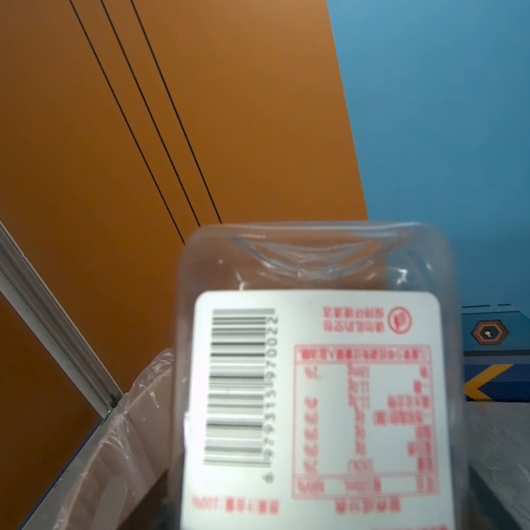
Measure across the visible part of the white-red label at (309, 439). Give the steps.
True size ≈ 4.7 cm
Edge pixels: (185, 439), (448, 441)
Size in the image = √((448 - 185)² + (441 - 439)²) = 263 px
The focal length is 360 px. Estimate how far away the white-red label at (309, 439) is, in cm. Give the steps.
Distance = focal length · true size / size in the image = 360 · 4.7 / 263 = 6.4 cm
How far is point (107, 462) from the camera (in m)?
0.27
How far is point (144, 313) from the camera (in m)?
0.63
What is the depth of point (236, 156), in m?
0.45
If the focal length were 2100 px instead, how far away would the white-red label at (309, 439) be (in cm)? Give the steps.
Distance = focal length · true size / size in the image = 2100 · 4.7 / 263 = 37.5 cm
